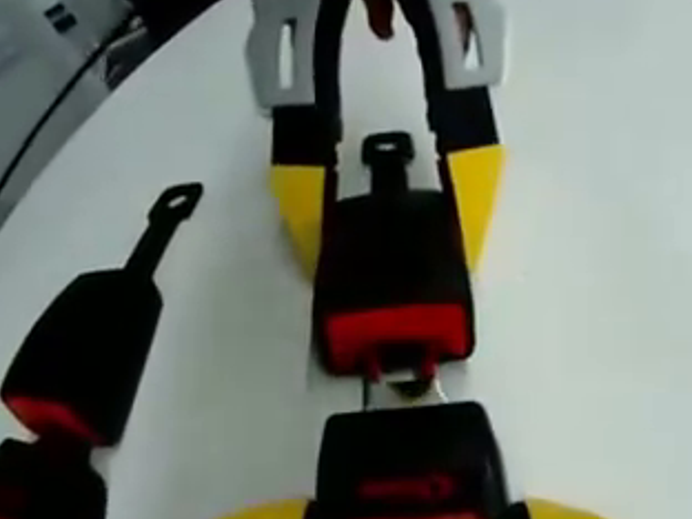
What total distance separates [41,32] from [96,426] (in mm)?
448

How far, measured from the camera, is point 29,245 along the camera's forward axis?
0.263m

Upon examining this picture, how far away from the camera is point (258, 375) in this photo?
0.543ft

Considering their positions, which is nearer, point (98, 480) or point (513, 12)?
point (98, 480)

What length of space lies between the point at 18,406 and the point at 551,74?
0.378 meters

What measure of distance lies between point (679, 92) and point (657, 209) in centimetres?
17.7

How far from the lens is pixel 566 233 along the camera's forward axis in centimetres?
19.1

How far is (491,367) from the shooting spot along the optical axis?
0.499 feet

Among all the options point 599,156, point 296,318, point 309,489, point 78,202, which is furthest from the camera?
point 78,202

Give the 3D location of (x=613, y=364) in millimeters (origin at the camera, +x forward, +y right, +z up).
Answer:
(143, 94, -36)

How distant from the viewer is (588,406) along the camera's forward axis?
0.441ft

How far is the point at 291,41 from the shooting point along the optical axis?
6.36 inches

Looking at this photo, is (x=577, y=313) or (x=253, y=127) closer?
(x=577, y=313)

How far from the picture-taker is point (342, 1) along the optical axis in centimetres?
16.4

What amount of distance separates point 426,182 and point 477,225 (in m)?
0.069

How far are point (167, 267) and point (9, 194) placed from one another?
250mm

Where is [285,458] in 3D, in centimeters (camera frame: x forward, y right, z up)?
(14.1, -2.1, -6.3)

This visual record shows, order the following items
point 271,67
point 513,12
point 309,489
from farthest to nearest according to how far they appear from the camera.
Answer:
1. point 513,12
2. point 271,67
3. point 309,489

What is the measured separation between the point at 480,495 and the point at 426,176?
16.9 cm

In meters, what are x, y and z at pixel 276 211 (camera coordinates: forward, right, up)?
(0.232, -0.035, 0.024)

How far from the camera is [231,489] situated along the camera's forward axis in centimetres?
13.6

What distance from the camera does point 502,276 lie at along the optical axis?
180 mm

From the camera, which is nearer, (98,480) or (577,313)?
(98,480)
